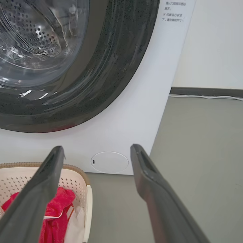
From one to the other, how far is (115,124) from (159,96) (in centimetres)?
12.0

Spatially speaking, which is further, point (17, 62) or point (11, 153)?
point (11, 153)

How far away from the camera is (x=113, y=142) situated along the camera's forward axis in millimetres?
441

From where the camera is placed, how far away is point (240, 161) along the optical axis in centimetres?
58.8

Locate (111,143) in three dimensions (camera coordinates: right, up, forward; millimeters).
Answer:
(-27, -60, 444)

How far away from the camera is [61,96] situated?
31.7 centimetres

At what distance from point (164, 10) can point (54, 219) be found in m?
0.449

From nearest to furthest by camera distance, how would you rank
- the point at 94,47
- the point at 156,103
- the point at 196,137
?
the point at 94,47 → the point at 156,103 → the point at 196,137

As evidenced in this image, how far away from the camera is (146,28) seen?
0.236 m

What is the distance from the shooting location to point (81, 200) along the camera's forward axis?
1.306ft

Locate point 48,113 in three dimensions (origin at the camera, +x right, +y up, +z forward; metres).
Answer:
(-0.157, 0.017, 0.343)

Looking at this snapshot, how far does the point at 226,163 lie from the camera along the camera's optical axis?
58.0 cm

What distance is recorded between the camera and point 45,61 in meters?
0.311

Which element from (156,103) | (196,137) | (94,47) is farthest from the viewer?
(196,137)

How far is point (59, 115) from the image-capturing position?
343 millimetres

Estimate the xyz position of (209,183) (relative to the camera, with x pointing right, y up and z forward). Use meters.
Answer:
(0.257, -0.181, 0.531)

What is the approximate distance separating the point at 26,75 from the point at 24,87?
2.6 centimetres

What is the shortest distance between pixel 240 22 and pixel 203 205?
58.4cm

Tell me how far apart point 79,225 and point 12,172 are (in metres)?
0.227

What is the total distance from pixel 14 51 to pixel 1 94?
0.094 metres

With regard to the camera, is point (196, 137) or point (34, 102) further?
point (196, 137)

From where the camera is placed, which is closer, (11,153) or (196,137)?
(11,153)

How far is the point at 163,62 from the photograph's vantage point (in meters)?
0.297
